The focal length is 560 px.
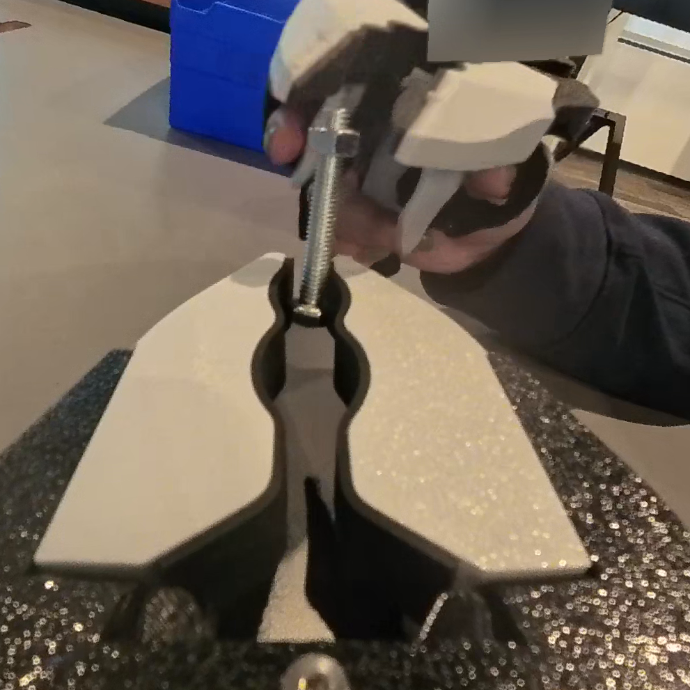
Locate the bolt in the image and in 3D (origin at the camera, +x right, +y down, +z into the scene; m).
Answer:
(320, 210), at (-0.005, -0.027, 0.111)

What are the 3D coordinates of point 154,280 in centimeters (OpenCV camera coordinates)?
(-9.8, -3.4, 27.7)

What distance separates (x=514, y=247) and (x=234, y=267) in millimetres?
147

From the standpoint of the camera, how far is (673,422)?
1.023 ft

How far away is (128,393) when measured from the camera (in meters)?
0.086

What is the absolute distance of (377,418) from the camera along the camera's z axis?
85mm

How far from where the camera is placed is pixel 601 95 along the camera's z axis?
11.919 feet

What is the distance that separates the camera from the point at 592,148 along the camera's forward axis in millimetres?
3929

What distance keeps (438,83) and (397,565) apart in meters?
0.094

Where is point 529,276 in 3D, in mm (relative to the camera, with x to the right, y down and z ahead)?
(89, -35, 280)

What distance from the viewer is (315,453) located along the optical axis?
22.2 centimetres

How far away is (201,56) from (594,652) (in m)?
0.441

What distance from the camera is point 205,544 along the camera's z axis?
67mm

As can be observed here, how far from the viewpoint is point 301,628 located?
0.170m
